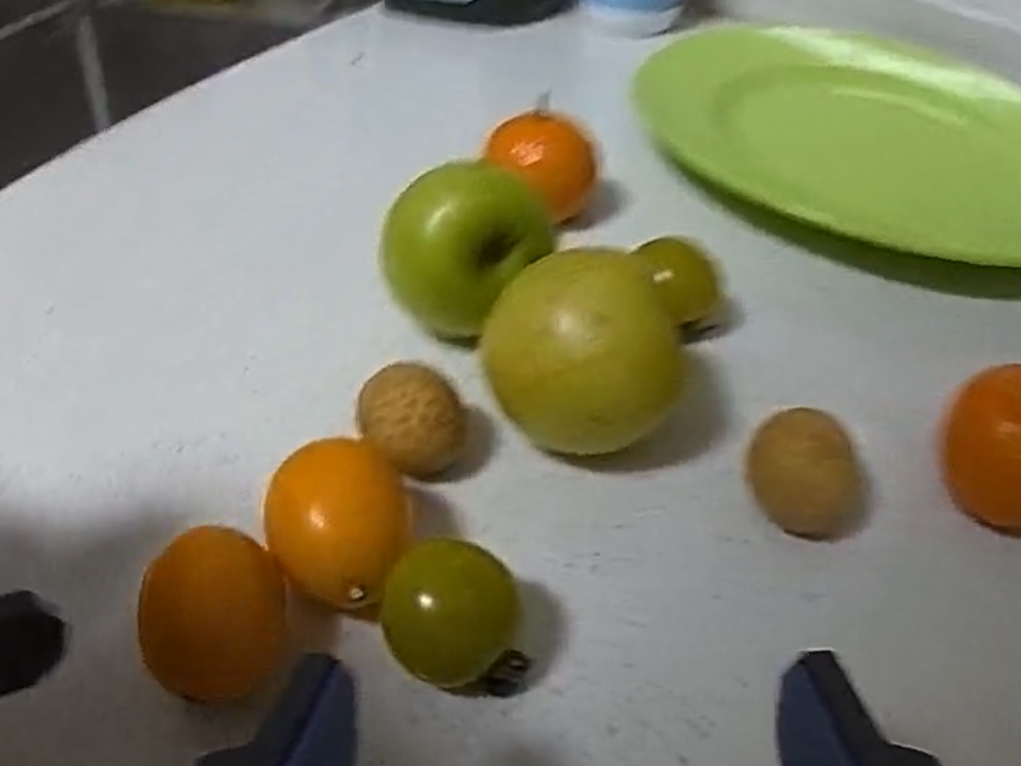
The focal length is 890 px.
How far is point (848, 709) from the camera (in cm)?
9.5
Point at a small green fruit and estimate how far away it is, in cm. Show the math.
Pixel: (450, 609)
Edges: (441, 537), (460, 692)
Span in the image = √((460 - 441)² + (692 - 537)²) = 156 px
Real span ≈ 3.0 cm
Distance from the camera = focal length · real span / span in the image = 890 · 3.0 / 156 = 17.1 cm
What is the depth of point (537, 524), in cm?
20.9
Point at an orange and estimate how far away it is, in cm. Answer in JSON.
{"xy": [212, 613], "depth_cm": 15.6}
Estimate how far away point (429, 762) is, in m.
0.164
